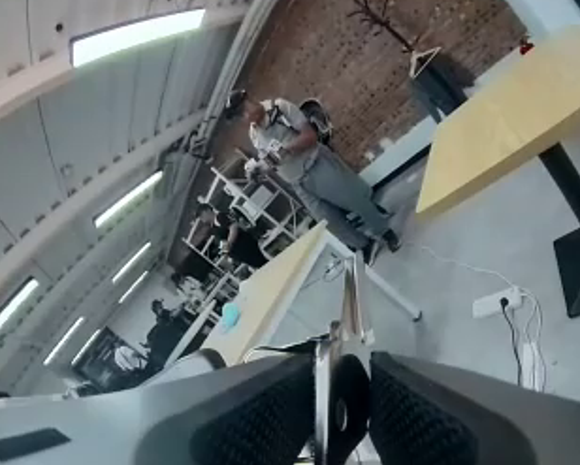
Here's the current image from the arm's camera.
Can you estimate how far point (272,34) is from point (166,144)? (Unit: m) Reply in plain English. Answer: ~2.14 m
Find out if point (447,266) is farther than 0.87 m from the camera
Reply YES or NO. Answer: YES
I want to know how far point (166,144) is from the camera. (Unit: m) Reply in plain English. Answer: Roughly 4.01 m.
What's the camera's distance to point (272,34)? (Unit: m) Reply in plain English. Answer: Estimated at 3.09 m.
